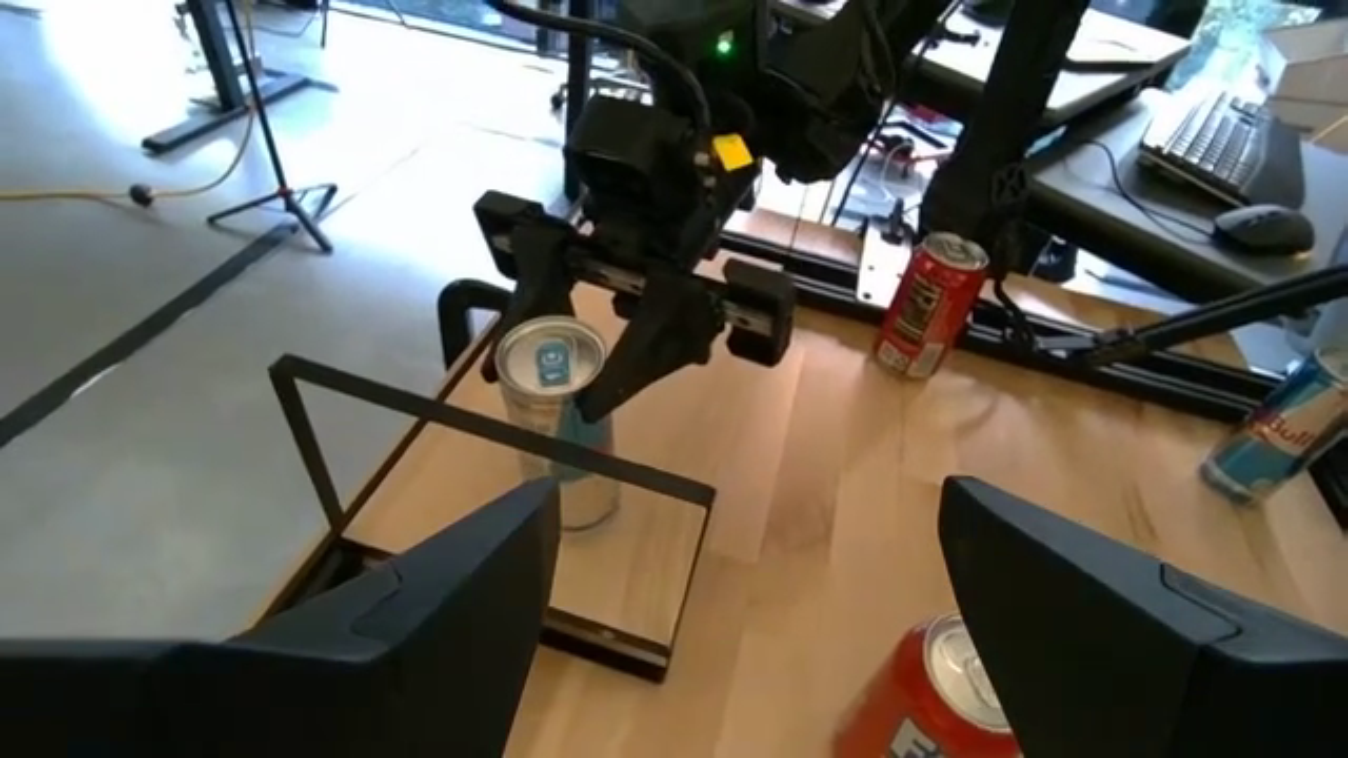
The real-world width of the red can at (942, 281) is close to 6.2 cm.
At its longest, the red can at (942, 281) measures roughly 12.9 cm.
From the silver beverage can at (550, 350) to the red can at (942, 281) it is 37.1 cm.
